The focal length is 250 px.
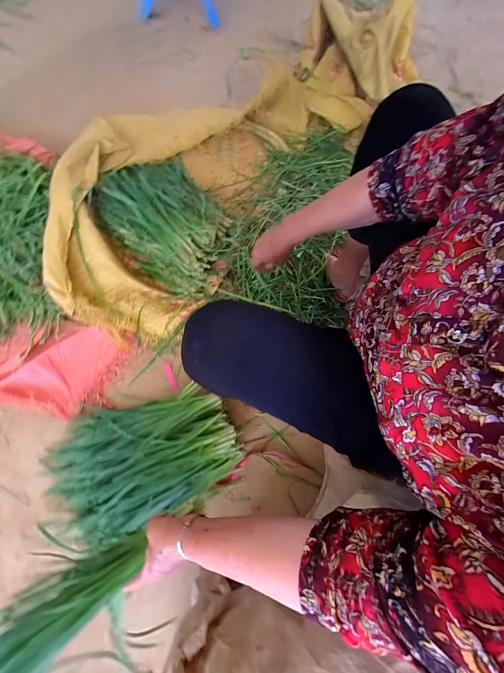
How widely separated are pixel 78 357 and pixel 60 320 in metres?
0.127

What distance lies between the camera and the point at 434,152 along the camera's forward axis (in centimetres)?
29.9

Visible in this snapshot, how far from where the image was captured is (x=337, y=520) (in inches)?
12.15

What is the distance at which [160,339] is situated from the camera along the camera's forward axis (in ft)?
2.550

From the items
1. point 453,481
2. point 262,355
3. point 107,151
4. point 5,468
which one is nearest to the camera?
point 453,481

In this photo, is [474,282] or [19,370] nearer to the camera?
[474,282]

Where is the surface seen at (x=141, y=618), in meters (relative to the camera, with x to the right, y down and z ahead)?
(-0.249, 0.638, 0.576)

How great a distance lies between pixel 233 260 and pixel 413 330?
0.624m

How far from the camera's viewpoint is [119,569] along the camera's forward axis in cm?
36.7

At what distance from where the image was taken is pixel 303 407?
377 mm

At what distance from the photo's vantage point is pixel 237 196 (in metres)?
0.911

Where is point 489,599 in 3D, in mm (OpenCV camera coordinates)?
(145, 161, 156)

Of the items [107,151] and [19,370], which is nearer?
[19,370]

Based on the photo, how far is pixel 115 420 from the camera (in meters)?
0.680

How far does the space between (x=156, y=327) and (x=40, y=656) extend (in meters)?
0.628

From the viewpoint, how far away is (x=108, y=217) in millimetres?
779

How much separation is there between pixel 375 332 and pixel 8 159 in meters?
1.187

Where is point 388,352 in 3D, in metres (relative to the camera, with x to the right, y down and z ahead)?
(0.152, 0.018, 0.283)

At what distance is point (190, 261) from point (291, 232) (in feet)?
1.049

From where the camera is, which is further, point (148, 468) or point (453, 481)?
point (148, 468)

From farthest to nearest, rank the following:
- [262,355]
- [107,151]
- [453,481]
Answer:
[107,151], [262,355], [453,481]

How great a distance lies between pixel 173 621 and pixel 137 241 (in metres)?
0.947

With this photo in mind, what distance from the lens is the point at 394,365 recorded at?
269mm
